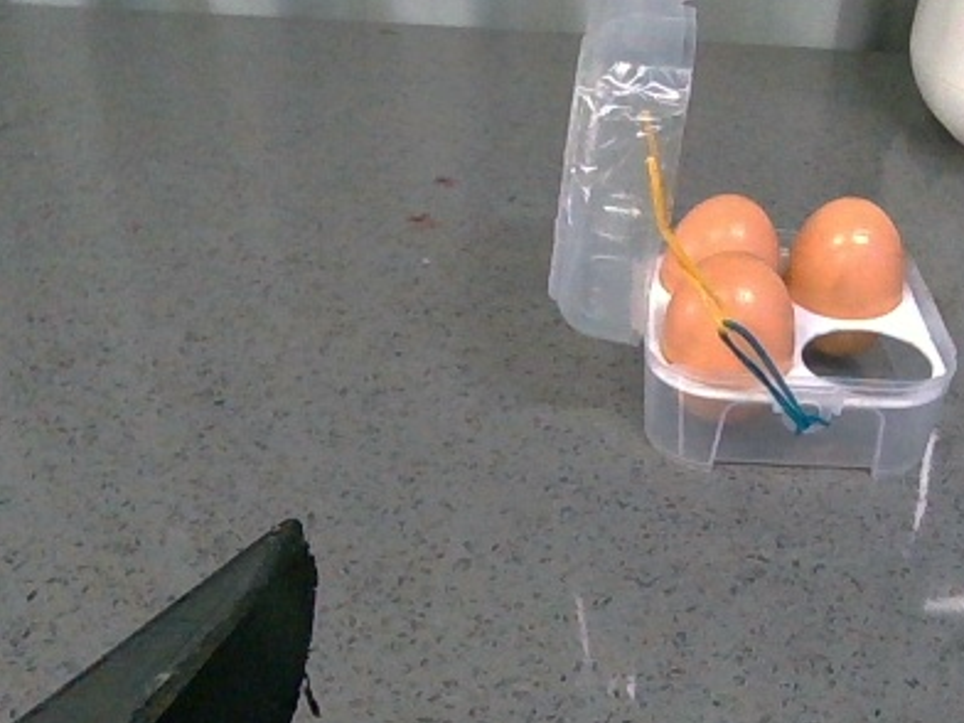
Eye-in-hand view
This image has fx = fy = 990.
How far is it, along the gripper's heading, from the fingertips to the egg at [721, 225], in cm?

23.8

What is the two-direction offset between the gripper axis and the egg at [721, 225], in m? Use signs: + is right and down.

[0.025, 0.062]

